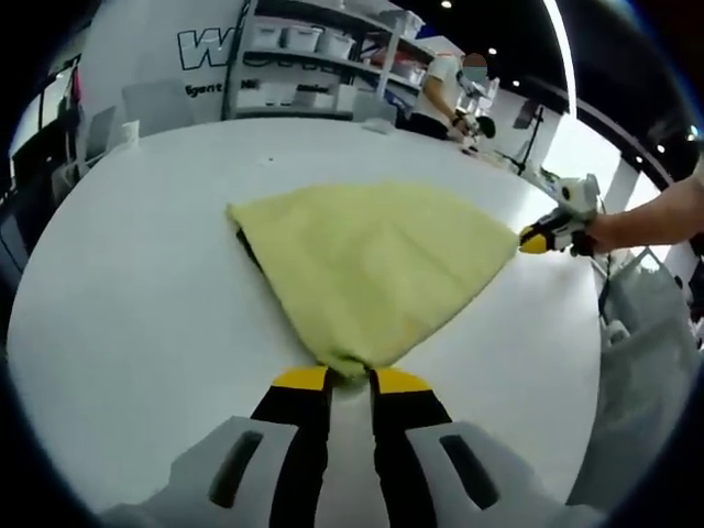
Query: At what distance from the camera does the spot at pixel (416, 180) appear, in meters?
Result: 0.427 m
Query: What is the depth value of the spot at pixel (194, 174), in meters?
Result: 0.276 m
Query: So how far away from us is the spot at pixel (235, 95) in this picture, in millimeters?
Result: 1325 mm
